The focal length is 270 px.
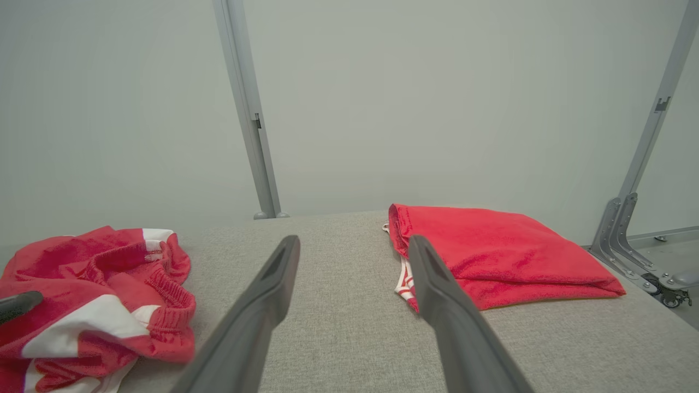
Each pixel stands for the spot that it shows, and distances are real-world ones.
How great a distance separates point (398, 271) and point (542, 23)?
0.671m

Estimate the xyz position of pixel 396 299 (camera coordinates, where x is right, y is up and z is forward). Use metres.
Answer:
(0.045, -0.076, 0.251)

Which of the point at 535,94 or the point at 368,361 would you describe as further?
the point at 535,94

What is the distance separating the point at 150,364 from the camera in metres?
0.200

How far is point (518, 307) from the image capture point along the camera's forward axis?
239mm

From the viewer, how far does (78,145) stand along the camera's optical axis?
0.656 meters

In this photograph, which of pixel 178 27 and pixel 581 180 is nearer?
pixel 178 27

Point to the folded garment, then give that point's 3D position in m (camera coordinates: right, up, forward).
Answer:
[492, 256], at (0.142, -0.037, 0.265)

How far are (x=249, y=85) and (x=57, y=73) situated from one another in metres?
0.442

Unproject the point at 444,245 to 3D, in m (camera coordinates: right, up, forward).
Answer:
(0.103, -0.029, 0.288)

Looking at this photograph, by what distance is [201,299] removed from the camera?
26.1 cm

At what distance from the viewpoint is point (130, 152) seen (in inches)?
26.52

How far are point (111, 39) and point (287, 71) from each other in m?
0.385

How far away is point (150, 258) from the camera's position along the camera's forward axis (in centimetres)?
32.2

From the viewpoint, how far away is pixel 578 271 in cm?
25.4

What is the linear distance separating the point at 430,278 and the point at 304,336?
0.558 ft

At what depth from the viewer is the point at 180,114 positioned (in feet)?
2.107

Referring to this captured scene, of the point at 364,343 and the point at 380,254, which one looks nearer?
the point at 364,343
